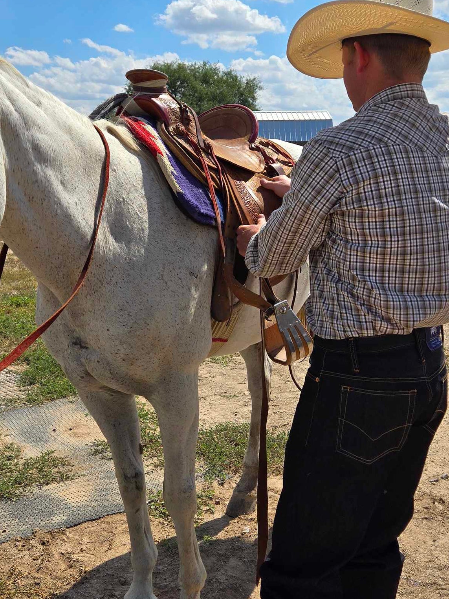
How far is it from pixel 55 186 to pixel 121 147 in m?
0.43

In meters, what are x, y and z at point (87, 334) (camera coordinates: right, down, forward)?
(-0.52, 0.13, 2.08)

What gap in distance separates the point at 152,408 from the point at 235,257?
2768mm

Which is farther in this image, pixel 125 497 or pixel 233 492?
pixel 233 492

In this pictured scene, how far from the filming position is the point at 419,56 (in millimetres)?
1724

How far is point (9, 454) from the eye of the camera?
12.9ft

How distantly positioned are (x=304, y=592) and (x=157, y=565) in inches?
61.5

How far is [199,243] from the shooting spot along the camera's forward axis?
225cm

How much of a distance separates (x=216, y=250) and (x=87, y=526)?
1.92m

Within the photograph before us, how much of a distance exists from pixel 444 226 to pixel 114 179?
1176 mm

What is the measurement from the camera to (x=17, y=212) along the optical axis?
1.85 m

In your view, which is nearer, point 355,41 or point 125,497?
point 355,41

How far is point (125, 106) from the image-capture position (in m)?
2.60

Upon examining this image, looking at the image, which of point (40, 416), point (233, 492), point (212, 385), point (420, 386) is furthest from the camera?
point (212, 385)

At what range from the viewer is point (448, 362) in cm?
584

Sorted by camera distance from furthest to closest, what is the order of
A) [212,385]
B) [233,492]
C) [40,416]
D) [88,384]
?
[212,385]
[40,416]
[233,492]
[88,384]

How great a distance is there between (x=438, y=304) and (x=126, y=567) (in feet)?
7.35

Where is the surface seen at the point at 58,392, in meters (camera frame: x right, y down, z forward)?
(-1.46, 0.82, 4.90)

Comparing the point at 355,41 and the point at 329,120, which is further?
the point at 329,120

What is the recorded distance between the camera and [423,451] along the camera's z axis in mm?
1907

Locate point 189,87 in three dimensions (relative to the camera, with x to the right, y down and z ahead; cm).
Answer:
(-192, -1174, 3054)

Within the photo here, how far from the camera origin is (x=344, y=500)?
5.58 feet

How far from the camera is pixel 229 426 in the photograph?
4.49 metres
